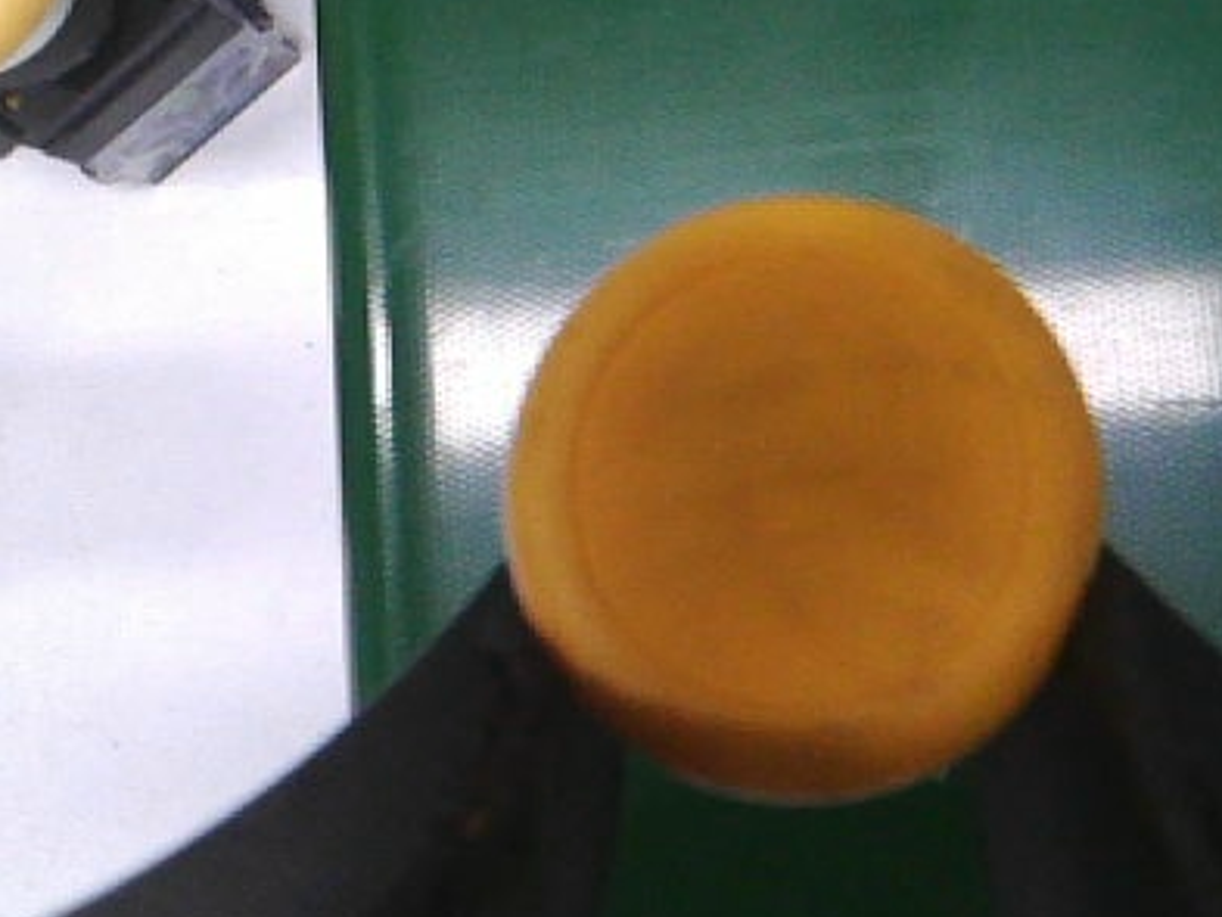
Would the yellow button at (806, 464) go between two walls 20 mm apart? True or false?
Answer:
false
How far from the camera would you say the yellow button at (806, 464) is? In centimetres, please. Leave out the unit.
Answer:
9.7
